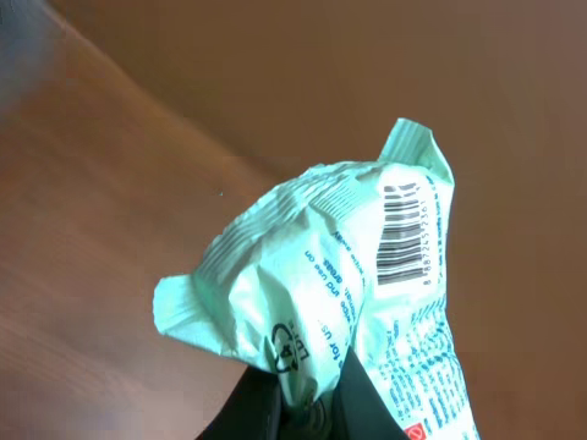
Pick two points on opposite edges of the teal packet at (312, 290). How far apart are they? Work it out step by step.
Actual span ≈ 7.2 cm
Edges: (154, 305), (445, 278)
Span in the image = √((445 - 154)² + (305 - 278)²) = 292 px
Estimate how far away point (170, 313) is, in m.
0.086
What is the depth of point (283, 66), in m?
0.558
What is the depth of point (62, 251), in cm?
44.2
